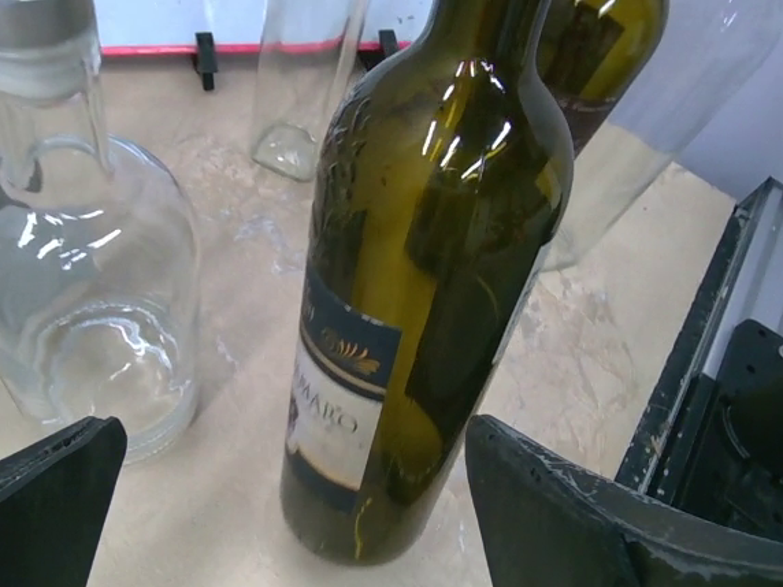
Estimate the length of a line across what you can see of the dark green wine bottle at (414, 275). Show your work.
Actual size ≈ 6.4 cm
Edge pixels: (307, 261), (527, 290)
Size in the image = sqrt((527 - 307)^2 + (290 - 261)^2) = 222 px
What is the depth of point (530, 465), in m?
0.107
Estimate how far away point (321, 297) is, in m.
0.176
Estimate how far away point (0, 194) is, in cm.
18.7
